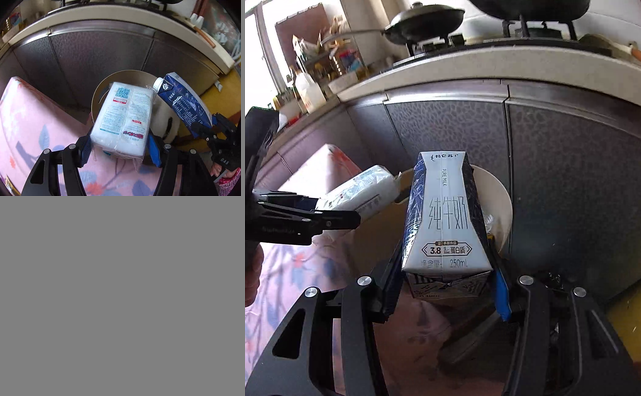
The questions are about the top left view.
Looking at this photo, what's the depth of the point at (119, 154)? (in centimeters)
8.2 centimeters.
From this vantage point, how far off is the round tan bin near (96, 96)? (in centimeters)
20.8 centimeters.
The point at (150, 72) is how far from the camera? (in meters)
0.343 meters.
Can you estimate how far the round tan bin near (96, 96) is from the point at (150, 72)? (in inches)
9.4 inches.
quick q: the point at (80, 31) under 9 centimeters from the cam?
No.
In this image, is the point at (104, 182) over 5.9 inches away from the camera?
No.
